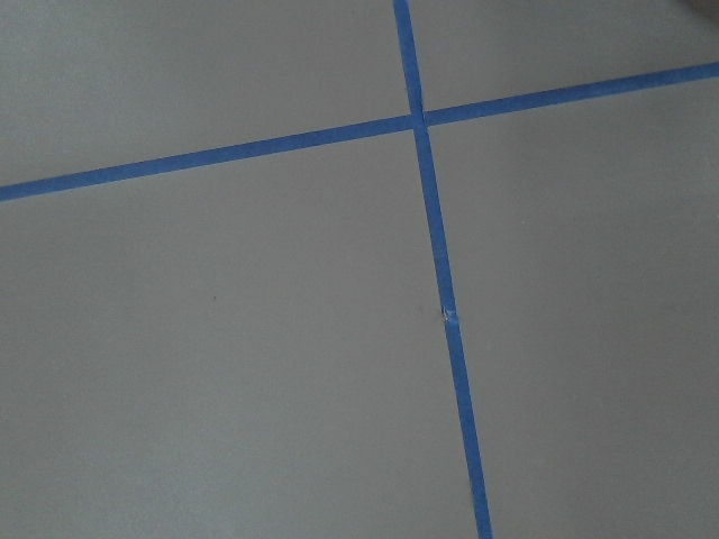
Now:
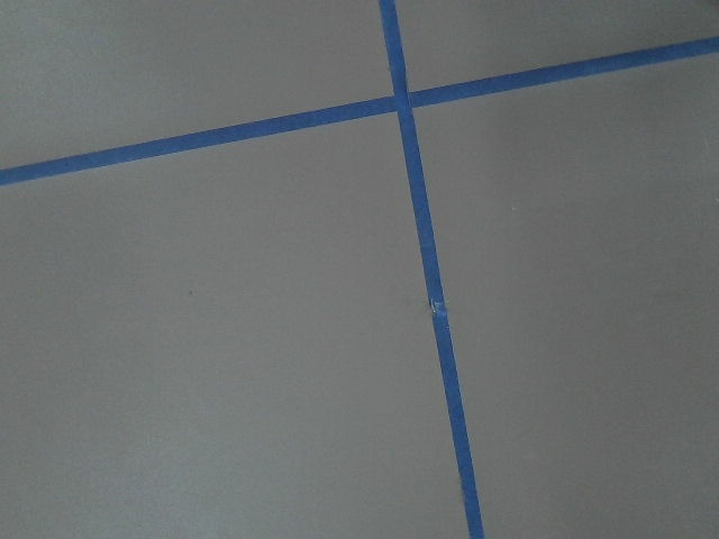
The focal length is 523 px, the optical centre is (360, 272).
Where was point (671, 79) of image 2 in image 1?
[673, 101]
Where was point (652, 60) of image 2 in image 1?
[655, 83]
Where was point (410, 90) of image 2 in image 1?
[426, 109]
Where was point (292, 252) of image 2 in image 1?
[311, 261]
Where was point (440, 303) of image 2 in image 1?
[453, 312]
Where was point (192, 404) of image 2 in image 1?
[213, 406]
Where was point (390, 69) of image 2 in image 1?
[407, 89]
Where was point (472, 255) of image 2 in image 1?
[483, 266]
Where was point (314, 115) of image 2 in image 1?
[334, 132]
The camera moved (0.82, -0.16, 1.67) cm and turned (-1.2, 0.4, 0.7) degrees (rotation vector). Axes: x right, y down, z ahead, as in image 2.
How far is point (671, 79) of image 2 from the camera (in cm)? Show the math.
Same point in image 1: (673, 101)
Lens distortion: small
With the camera's turn undone = (673, 101) rotated by (1.2, -0.4, -0.7) degrees = (668, 86)
Disparity in y = 86 - 79 = 7 px, too small to triangulate
Estimated depth ~ 33.0 cm
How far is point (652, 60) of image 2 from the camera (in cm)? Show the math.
Same point in image 1: (655, 83)
Lens distortion: small
With the camera's turn undone = (655, 83) rotated by (1.2, -0.4, -0.7) degrees = (650, 68)
Disparity in y = 68 - 60 = 8 px, too small to triangulate
Estimated depth ~ 33.0 cm
